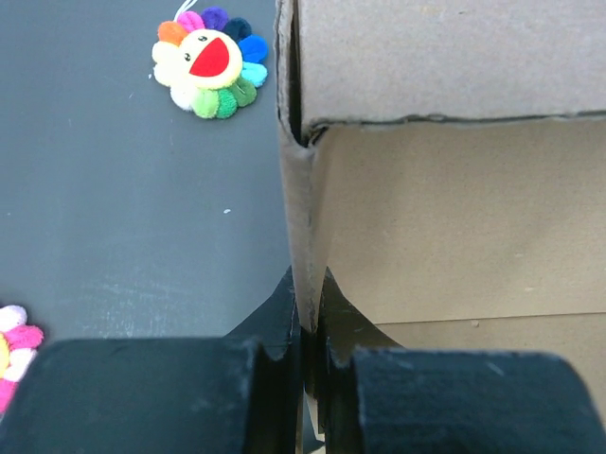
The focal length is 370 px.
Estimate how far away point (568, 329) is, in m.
0.204
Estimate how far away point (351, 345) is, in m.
0.075
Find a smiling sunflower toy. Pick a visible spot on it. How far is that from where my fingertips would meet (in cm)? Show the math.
Where the fingertips would meet: pixel (310, 275), depth ≈ 14.9 cm
Smiling sunflower toy: pixel (209, 56), depth ≈ 22.8 cm
Ahead = object depth - fingertip depth = 22.8 - 14.9 = 7.9 cm
Right of the fingertips ≈ -6.2 cm
Down from the fingertips ≈ -12.5 cm
Distance = √(ahead² + right² + down²) = √(7.9² + (-6.2)² + (-12.5)²) = 16.0 cm
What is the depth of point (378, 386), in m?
0.032
